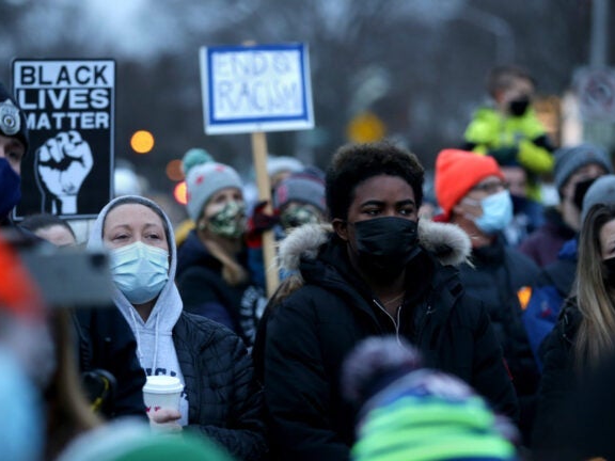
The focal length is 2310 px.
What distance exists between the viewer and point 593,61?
56587 millimetres

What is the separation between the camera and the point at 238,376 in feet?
29.6

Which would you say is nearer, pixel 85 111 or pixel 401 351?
pixel 401 351

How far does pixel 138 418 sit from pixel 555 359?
3306 millimetres

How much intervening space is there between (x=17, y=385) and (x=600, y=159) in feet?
43.0

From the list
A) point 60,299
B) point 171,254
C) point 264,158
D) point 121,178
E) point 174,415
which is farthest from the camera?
point 121,178

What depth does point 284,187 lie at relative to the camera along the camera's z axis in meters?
15.8

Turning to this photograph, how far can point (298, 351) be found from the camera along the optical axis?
339 inches

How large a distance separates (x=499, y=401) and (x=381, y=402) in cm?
459

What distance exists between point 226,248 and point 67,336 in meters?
9.94

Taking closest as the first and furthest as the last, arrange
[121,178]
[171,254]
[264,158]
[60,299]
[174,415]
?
[60,299] → [174,415] → [171,254] → [264,158] → [121,178]

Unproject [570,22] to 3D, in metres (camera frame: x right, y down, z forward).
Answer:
(7.68, -6.06, 67.46)

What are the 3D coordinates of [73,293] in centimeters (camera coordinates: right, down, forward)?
(-42, 11, 415)

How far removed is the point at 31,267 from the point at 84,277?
102 mm

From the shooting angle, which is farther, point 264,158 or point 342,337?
point 264,158

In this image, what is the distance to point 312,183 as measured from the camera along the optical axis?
15.8 metres

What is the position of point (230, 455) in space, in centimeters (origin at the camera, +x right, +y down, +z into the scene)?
(-28, 81, 833)

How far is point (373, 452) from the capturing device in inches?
163

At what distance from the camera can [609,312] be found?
10.2 metres

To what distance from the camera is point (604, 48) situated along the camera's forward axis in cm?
5518

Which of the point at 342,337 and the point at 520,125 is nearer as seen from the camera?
the point at 342,337

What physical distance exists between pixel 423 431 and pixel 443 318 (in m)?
4.74

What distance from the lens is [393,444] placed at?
4101 millimetres
